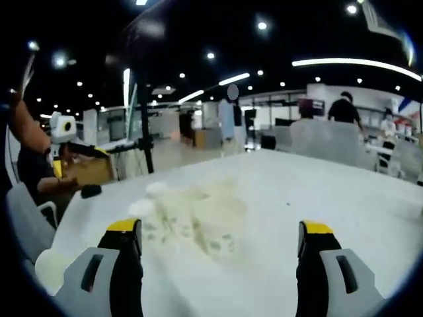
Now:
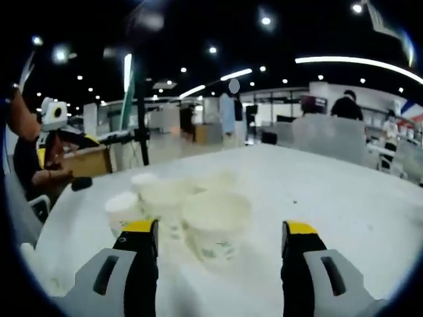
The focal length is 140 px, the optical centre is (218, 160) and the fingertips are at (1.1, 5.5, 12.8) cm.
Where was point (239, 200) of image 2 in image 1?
[239, 205]
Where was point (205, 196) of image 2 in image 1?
[209, 202]
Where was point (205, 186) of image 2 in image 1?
[209, 192]
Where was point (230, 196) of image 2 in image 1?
[231, 201]
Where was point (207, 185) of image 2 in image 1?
[210, 191]
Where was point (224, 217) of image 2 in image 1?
[226, 221]
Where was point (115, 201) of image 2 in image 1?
[124, 207]
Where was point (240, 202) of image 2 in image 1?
[240, 206]
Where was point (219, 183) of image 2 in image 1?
[221, 189]
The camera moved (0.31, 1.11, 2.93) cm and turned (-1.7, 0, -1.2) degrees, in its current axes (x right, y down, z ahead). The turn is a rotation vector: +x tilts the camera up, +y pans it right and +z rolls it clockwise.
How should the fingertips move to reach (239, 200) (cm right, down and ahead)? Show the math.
Same point in image 1: (239, 205)
Lens distortion: small
Without the rotation = (239, 205) rotated by (1.7, 0, 1.2) degrees = (238, 201)
Shift in x = 238 - 239 = -1 px, too small to triangulate
Depth by eye ≈ 15.1 cm
Right of the camera ≈ 2.4 cm
Down from the camera ≈ 4.4 cm
From the fingertips = (right, down, depth) - fingertips = (2.4, 4.4, 15.1) - (1.1, 5.5, 12.8) = (1.3, -1.1, 2.3) cm
Would closing now pinch that exact spot? no
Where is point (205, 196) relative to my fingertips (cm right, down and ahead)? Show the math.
Same point in image 1: (209, 202)
Lens distortion: small
Without the rotation = (209, 202) rotated by (1.7, 0, 1.2) degrees = (208, 197)
Shift in x = 208 - 205 = 3 px, too small to triangulate
Depth by eye ≈ 16.0 cm
Right of the camera = (x - centre x) × depth / focal length = (205 - 218) × 16.0 / 140 = -1.5 cm
Down from the camera = (y - centre y) × depth / focal length = (196 - 160) × 16.0 / 140 = 4.1 cm
From the fingertips = (right, down, depth) - fingertips = (-1.5, 4.1, 16.0) - (1.1, 5.5, 12.8) = (-2.6, -1.4, 3.2) cm
Would closing now pinch that exact spot? no
